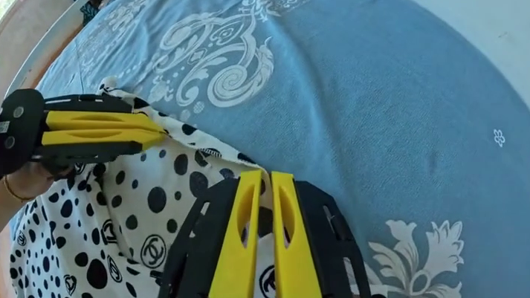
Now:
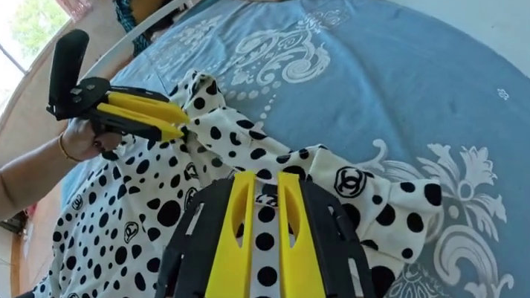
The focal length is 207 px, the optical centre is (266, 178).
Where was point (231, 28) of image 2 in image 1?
[162, 9]
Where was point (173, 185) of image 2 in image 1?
[95, 242]
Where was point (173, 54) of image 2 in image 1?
[99, 45]
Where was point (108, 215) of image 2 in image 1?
[48, 258]
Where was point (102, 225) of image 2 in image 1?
[46, 269]
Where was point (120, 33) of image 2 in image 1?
[65, 5]
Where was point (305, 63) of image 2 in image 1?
[239, 72]
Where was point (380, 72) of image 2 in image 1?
[342, 96]
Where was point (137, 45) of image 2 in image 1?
[86, 15]
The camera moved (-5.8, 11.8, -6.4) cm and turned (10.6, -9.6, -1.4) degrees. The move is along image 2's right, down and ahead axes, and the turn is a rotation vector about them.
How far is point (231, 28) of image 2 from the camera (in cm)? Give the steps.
In image 1: (162, 9)
Lens distortion: too large to triangulate
Depth by eye ~ 49.9 cm
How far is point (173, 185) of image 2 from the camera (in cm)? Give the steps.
In image 1: (95, 242)
Lens distortion: too large to triangulate
Depth by eye ~ 30.8 cm
